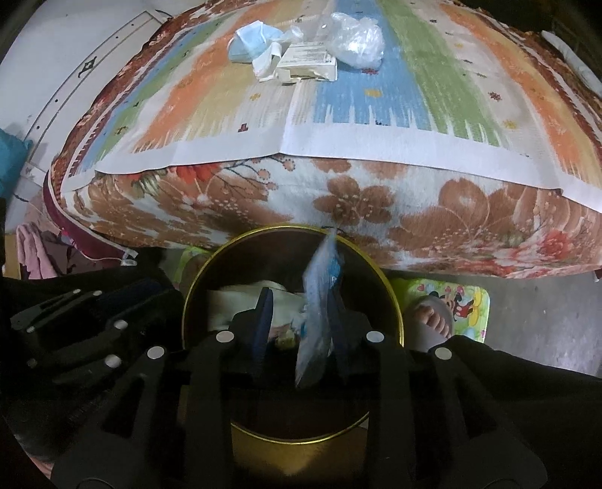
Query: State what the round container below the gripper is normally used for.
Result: Holding rubbish
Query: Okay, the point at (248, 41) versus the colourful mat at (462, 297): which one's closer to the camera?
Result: The point at (248, 41) is closer.
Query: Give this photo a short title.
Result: Clearing Litter Beside the Bed
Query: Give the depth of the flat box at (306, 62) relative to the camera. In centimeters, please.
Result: Somewhere near 21.9 cm.
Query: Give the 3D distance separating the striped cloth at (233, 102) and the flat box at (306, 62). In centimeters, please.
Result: Around 11.0 cm.
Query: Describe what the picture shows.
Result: A black gripper holds a crumpled piece of plastic over a round, gold-rimmed container, in front of a floral-covered surface with a striped cloth and a few crumpled items on top.
